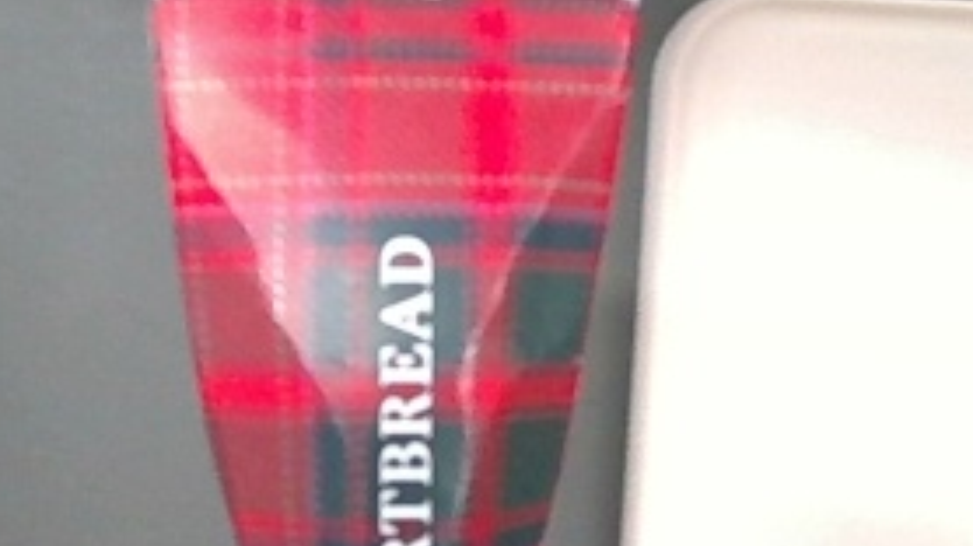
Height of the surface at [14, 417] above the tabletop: 0 centimetres
